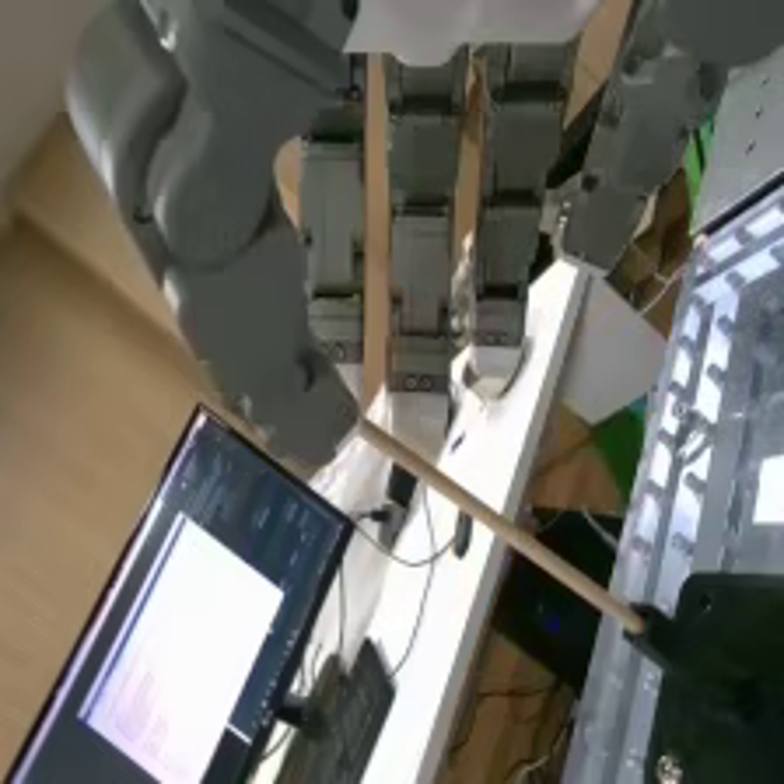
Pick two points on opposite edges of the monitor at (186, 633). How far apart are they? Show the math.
True size ≈ 32.4 cm
Endpoints: (106, 593), (290, 687)
Apparent size = √((290 - 106)² + (687 - 593)²) = 207 px
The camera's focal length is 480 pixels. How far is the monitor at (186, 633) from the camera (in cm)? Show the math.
Distance = focal length × true size / apparent size = 480 × 32.4 / 207 = 75.1 cm
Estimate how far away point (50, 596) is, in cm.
218.5
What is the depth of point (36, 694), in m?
2.13
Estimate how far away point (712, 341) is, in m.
0.27
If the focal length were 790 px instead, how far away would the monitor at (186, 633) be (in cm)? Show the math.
Distance = focal length × true size / apparent size = 790 × 32.4 / 207 = 123.7 cm
